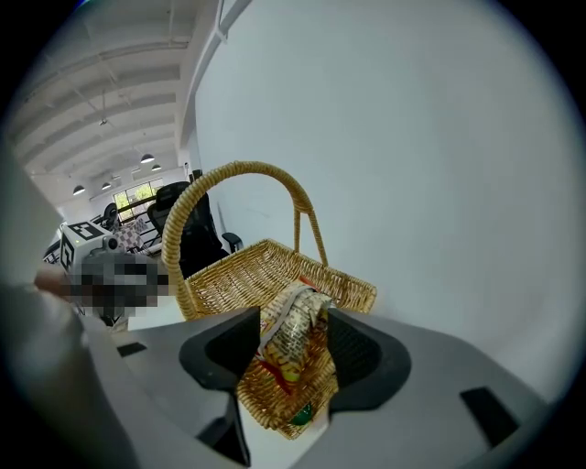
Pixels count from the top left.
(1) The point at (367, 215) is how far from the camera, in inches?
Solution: 11.1
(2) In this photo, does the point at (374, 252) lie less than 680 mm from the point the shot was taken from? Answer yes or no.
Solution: yes
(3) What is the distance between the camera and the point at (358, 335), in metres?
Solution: 0.062
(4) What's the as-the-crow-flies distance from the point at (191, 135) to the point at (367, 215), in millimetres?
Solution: 3525
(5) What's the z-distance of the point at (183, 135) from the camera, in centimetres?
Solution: 197.0
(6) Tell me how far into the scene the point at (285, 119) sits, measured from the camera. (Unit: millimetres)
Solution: 340
